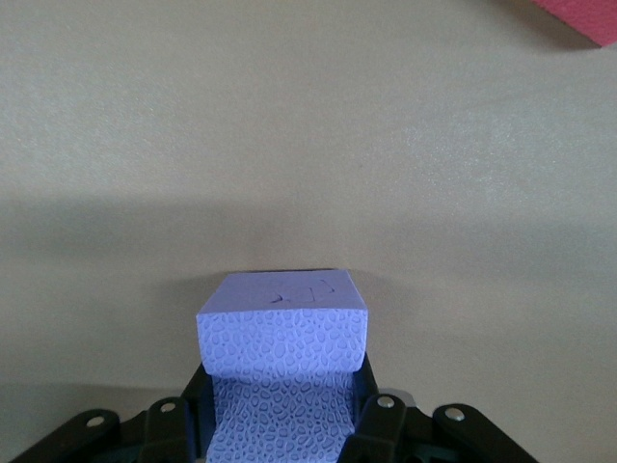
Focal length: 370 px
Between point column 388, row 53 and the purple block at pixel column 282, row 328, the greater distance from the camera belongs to point column 388, row 53.
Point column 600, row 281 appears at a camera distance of 20 cm.
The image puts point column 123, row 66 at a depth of 19 cm.
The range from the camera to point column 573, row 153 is 19 cm.
